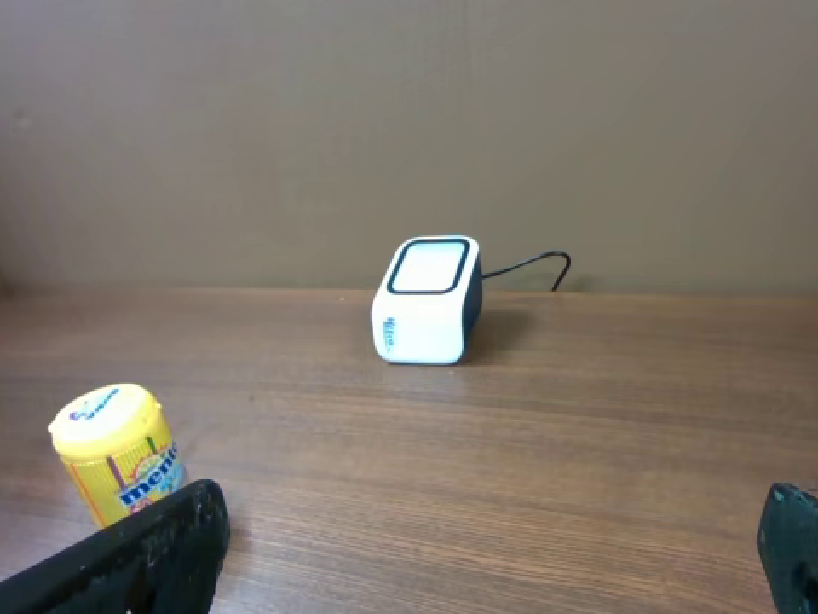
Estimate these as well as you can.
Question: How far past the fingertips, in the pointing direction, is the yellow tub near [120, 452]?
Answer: 18.2 cm

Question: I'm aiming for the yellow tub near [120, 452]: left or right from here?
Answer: left

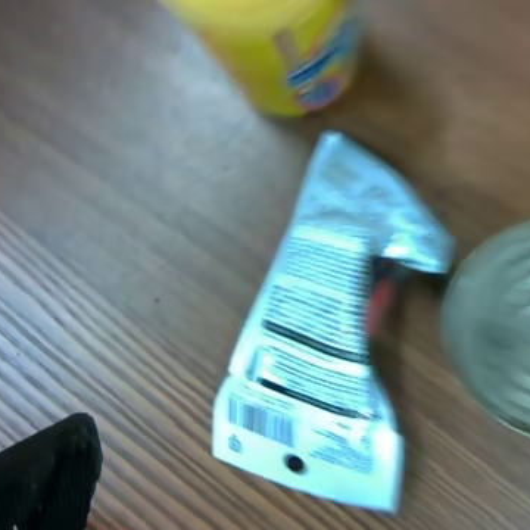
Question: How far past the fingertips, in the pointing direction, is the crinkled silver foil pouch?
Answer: 7.2 cm

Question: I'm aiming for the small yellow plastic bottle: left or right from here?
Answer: left

